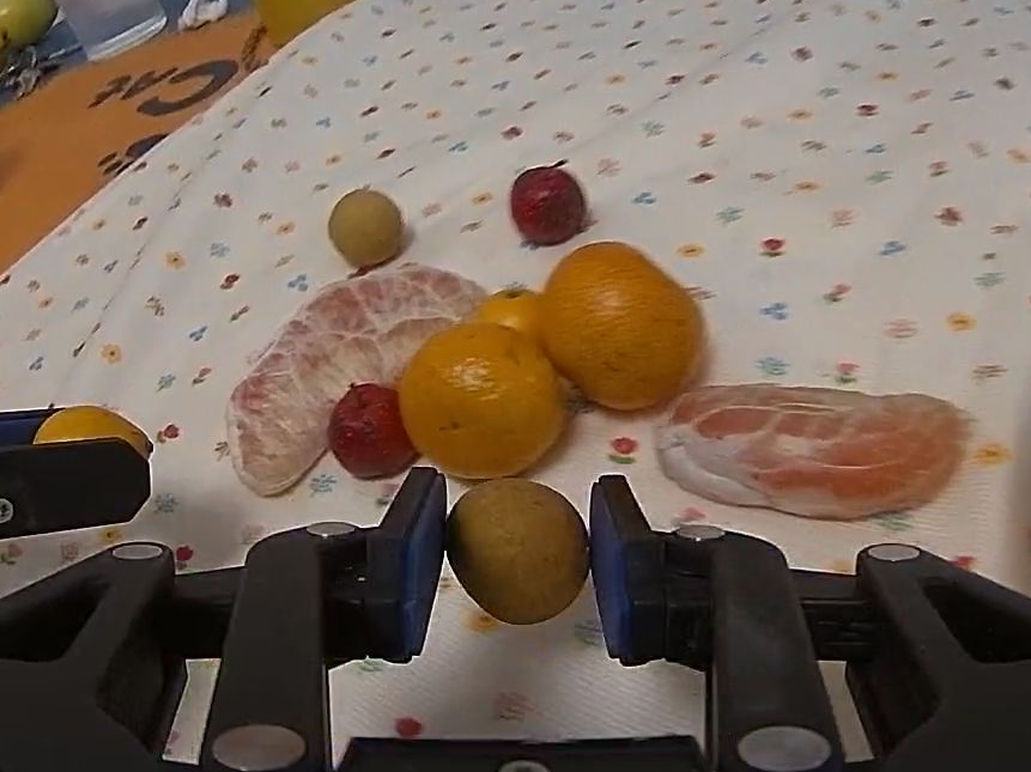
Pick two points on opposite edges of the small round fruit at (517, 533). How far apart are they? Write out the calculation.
Physical size ≈ 2.2 cm
Opposite edges: (517, 479), (517, 624)
Size in the image = 624 - 479 = 145 px
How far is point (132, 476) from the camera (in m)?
0.179
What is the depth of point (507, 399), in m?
0.207
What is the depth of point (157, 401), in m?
0.277
